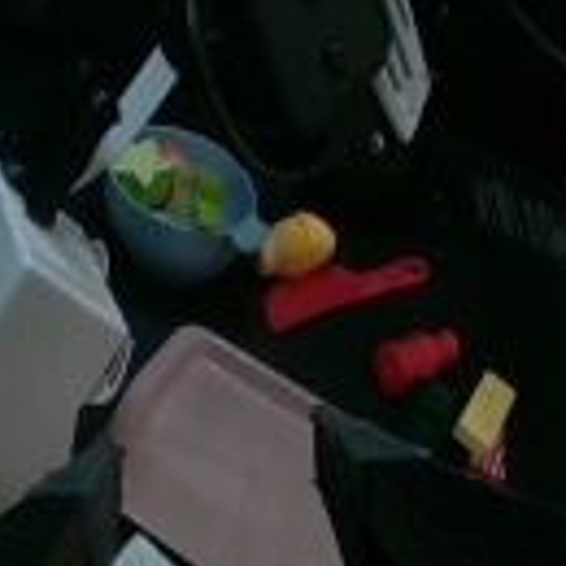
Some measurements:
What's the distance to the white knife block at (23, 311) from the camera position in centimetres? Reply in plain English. Around 25.2 cm.
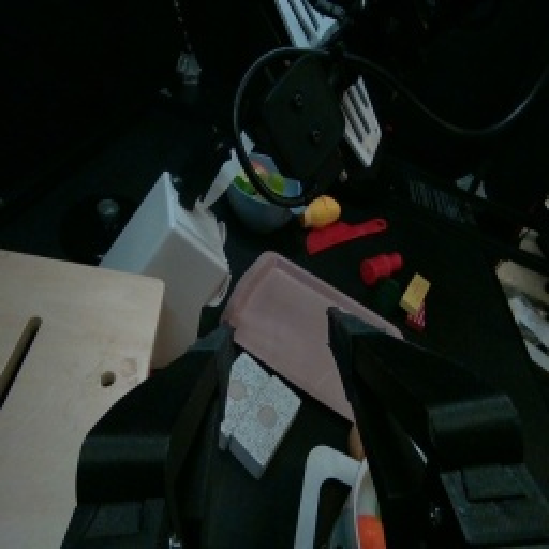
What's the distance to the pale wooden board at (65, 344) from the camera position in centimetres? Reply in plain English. Around 21.7 cm.
